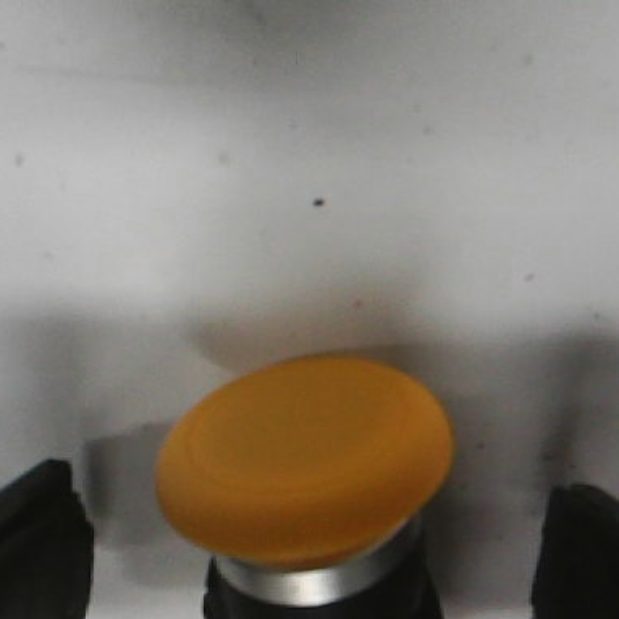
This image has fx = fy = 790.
In reality, the button at pixel [301, 464] is 3.6 cm wide.
